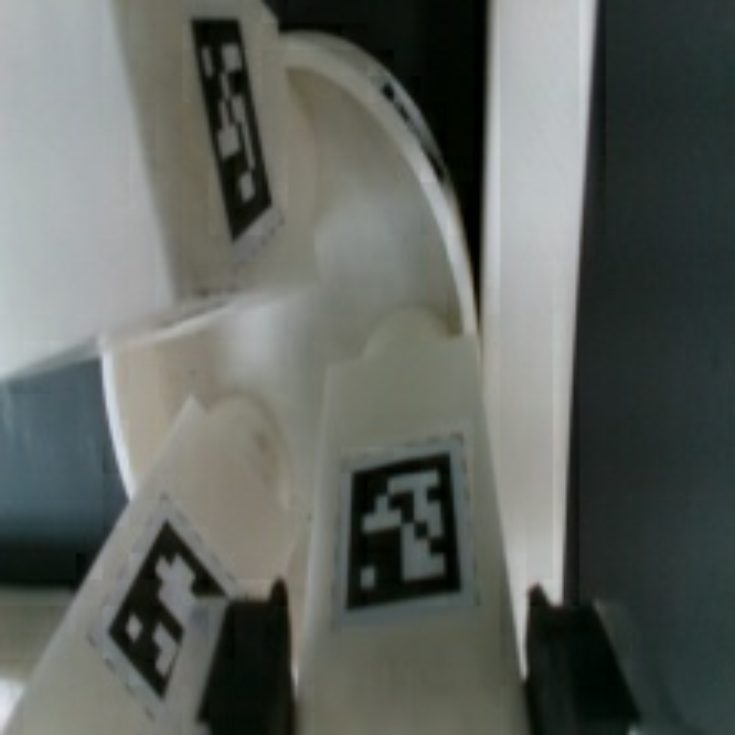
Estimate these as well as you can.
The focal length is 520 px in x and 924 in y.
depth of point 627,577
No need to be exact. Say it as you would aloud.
Sixteen centimetres

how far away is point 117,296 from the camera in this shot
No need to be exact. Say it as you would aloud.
Eight centimetres

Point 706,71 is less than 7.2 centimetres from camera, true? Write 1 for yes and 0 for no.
0

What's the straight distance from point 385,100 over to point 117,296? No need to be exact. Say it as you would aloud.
Five centimetres

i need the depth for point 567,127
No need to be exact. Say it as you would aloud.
Eleven centimetres

